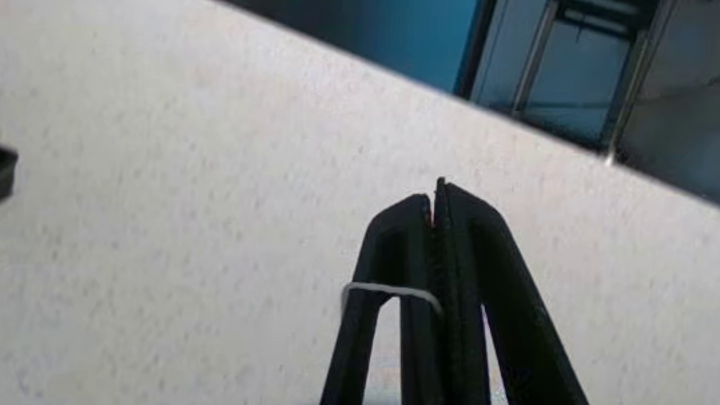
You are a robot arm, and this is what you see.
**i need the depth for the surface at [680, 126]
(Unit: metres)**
1.529

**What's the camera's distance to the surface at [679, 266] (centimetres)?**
42.3

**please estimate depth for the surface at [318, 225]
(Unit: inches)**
16.2

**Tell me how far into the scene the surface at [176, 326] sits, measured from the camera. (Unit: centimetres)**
34.5

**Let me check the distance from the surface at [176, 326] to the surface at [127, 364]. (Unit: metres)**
0.027

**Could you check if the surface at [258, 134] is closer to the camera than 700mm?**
yes

